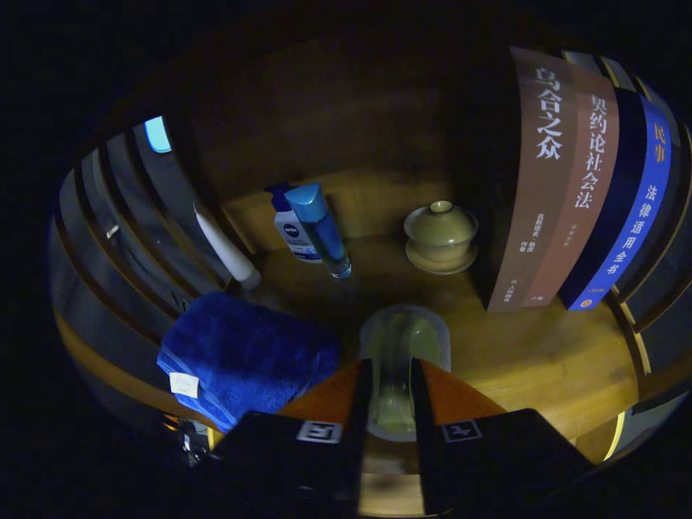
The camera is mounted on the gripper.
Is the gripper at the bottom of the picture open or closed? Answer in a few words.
Mostly closed, with a narrow gap
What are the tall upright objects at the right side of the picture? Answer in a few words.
Books
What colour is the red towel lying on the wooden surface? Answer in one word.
Blue
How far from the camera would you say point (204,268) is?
29.9 cm
